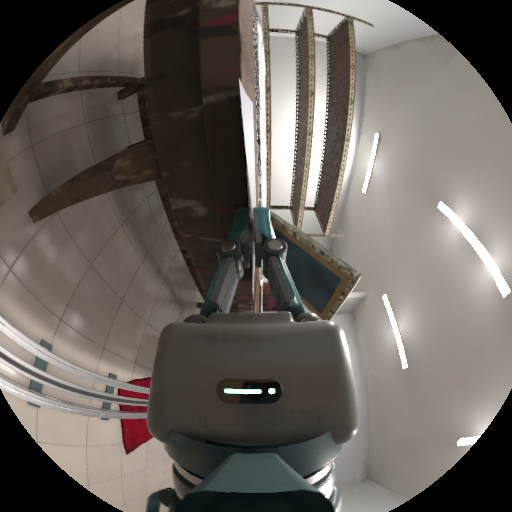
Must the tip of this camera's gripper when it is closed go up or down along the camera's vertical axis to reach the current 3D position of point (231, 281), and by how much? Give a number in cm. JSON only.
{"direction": "down", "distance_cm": 3.5}

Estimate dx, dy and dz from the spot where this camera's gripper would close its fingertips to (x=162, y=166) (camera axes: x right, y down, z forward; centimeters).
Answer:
(-10.8, -8.5, 3.1)

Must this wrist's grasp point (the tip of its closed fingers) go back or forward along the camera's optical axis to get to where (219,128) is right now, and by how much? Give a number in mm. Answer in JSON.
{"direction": "back", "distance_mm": 33}

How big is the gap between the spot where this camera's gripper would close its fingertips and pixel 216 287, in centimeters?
6.6

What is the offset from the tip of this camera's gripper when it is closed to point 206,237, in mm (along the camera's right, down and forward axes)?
(-69, -6, 109)

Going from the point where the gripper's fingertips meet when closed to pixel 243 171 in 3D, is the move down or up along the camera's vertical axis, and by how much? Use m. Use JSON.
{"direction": "up", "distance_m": 0.046}

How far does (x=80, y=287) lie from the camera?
1.564ft

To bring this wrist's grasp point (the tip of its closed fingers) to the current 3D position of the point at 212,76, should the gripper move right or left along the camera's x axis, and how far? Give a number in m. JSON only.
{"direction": "left", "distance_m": 0.027}

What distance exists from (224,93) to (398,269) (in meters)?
2.706

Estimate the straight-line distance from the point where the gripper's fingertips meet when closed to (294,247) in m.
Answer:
0.824

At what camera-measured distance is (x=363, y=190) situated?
8.627 ft

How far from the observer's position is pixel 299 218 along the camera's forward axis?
1.772 m

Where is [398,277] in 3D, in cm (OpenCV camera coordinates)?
(199.5, 30.1, 184.8)

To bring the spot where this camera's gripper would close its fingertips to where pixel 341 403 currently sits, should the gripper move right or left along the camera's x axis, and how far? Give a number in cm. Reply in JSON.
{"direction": "right", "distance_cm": 2.8}

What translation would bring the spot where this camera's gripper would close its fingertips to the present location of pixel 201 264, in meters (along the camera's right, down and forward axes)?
(-0.090, 0.036, 0.152)

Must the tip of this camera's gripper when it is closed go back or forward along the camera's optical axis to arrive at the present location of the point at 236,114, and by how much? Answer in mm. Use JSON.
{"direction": "back", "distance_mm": 40}

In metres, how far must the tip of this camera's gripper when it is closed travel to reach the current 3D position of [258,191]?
0.238

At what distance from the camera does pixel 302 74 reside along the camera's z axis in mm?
1010

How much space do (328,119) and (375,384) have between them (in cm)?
388.0

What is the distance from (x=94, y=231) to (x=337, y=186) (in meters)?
1.886
